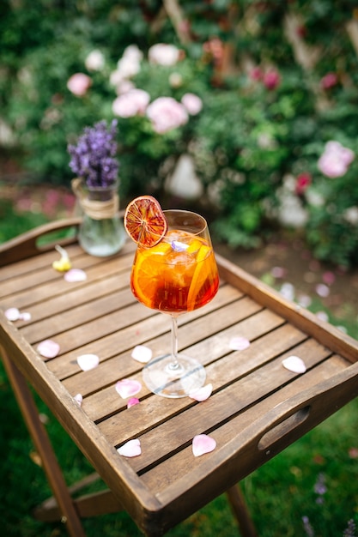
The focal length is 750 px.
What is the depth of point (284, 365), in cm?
93.5
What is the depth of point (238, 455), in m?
0.788
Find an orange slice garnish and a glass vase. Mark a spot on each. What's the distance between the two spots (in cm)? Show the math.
Orange slice garnish: pixel (149, 273), depth ≈ 84.0 cm
Glass vase: pixel (100, 220), depth ≈ 112.0 cm
Offset across the image ≈ 11.6 cm
Depth offset = 112.0 - 84.0 = 28.0 cm
Straight-line distance = √(offset across the image² + depth offset²) = √(11.6² + 28.0²) = 30.3 cm
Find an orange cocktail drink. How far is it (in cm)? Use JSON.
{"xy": [172, 283], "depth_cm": 83.2}
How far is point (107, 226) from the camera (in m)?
1.127
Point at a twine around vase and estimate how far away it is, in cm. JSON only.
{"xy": [95, 204], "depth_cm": 109.9}
